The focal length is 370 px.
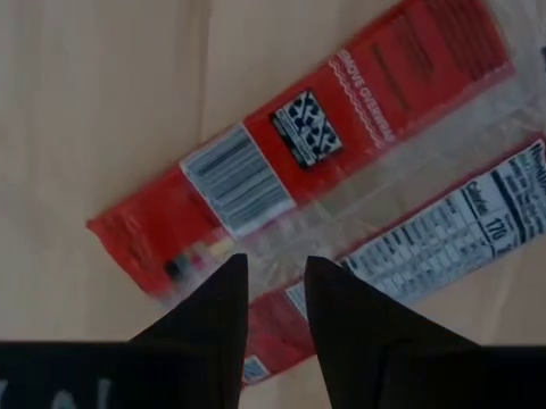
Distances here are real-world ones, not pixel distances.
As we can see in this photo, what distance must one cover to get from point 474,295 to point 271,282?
92 millimetres

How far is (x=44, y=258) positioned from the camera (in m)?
0.141

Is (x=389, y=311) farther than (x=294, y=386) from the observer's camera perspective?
No

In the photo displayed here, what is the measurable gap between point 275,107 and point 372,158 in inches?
1.45

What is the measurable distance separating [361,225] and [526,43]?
3.24 inches

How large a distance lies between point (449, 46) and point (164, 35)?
9.3 centimetres

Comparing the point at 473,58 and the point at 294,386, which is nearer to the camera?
the point at 473,58

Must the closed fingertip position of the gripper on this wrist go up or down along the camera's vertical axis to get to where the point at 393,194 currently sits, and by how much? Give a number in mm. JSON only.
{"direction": "up", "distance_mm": 23}

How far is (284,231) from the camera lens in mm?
123

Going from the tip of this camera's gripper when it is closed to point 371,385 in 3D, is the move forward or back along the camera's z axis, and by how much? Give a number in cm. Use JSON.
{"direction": "back", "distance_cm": 4.6}

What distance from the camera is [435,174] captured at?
131 mm

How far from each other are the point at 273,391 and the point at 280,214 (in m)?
0.089

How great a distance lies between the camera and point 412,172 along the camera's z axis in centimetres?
13.0

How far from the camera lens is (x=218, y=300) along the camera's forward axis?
7.3 centimetres

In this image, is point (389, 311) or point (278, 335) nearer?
point (389, 311)

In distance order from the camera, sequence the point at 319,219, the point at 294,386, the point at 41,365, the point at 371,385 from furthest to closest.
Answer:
the point at 294,386, the point at 319,219, the point at 371,385, the point at 41,365

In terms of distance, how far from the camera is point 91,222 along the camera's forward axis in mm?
135

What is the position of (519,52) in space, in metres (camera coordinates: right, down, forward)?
(0.081, -0.050, 0.128)

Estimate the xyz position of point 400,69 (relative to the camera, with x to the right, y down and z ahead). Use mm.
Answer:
(41, -43, 121)

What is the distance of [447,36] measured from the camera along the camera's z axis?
0.394ft

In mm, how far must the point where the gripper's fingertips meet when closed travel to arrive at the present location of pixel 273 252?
15

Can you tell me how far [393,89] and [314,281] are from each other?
0.229ft

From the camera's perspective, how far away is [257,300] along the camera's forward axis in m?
0.126

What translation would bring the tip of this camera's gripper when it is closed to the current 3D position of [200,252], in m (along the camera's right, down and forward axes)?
(-0.028, -0.003, 0.017)

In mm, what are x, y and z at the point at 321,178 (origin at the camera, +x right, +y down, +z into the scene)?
(15, -8, 119)

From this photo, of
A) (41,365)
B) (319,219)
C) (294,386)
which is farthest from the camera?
(294,386)

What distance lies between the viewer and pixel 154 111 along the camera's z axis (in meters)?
0.130
